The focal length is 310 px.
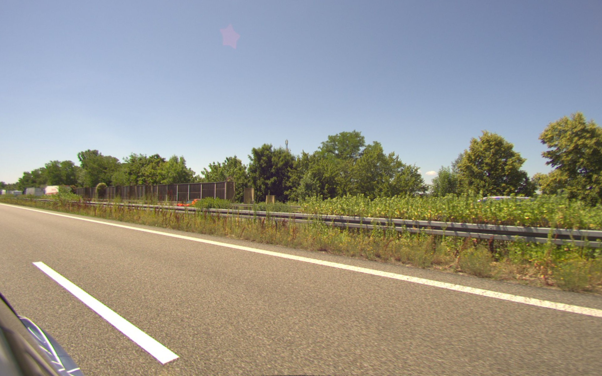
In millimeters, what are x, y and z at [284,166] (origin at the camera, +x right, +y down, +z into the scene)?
(-1736, -2928, 45411)

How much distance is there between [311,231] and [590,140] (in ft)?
84.5

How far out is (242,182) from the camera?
4682cm

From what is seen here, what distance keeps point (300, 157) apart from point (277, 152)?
4209mm

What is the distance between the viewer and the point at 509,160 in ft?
91.8

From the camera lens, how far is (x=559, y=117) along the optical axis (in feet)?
83.0

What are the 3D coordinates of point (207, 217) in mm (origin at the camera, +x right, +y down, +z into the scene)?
(-3871, 1305, 13609)

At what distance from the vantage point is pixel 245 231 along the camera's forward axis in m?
11.5

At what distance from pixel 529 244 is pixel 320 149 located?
4728cm

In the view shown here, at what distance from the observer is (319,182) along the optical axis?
39.5 meters

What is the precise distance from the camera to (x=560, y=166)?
25031mm

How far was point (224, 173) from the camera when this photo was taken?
2199 inches

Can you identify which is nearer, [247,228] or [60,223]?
[247,228]

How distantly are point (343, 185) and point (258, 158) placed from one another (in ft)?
47.3

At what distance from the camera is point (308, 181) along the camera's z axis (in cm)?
3867

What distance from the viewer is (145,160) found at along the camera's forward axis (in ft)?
251

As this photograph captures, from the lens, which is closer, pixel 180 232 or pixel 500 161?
pixel 180 232

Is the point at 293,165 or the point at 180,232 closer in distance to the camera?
the point at 180,232

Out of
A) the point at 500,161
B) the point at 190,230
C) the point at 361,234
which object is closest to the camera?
the point at 361,234

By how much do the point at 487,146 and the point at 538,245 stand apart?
29.7 metres

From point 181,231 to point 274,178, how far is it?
3278 centimetres

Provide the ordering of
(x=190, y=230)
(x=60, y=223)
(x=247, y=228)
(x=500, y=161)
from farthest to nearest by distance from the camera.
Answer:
(x=500, y=161)
(x=60, y=223)
(x=190, y=230)
(x=247, y=228)

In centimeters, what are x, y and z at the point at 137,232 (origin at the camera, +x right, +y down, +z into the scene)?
(-594, 166, 1170)
